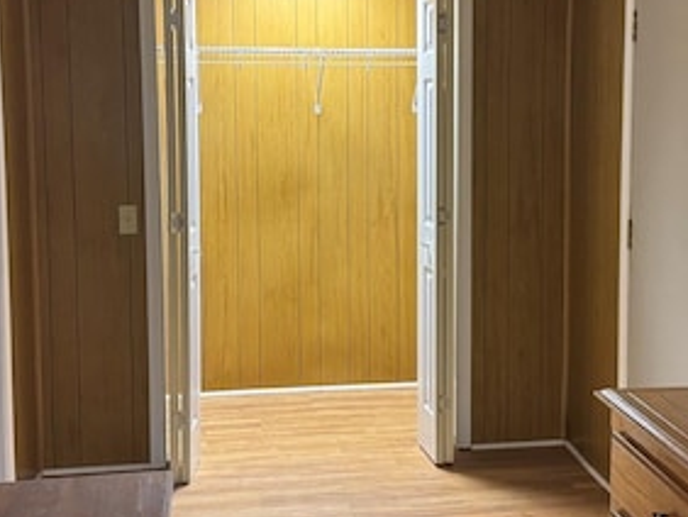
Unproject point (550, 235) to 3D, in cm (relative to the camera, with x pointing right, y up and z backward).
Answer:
(91, 10, -443)

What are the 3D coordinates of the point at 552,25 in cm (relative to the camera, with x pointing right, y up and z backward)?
(89, 100, -425)

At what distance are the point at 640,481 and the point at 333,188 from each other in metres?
3.36

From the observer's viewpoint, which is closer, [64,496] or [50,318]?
[64,496]

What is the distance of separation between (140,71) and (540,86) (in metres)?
1.66

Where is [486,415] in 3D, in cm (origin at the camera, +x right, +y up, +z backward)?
(64, -69, -454)

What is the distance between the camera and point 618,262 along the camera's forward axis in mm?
3859

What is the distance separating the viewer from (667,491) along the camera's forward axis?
6.70ft

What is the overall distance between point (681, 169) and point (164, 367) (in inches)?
85.9

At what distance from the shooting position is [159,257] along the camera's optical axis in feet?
13.7

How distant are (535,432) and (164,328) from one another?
67.2 inches

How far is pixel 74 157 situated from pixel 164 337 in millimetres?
805

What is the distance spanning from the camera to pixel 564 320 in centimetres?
450

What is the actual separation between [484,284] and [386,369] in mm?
1287

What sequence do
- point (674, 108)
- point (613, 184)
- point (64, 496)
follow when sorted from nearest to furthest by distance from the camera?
point (64, 496) < point (674, 108) < point (613, 184)

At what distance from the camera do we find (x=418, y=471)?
432 centimetres

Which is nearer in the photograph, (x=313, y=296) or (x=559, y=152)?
(x=559, y=152)

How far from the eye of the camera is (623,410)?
2261 millimetres

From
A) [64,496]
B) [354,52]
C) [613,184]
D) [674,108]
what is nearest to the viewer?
[64,496]

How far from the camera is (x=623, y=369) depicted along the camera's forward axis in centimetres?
382

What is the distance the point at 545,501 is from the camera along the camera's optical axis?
400 centimetres

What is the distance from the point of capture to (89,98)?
13.3ft
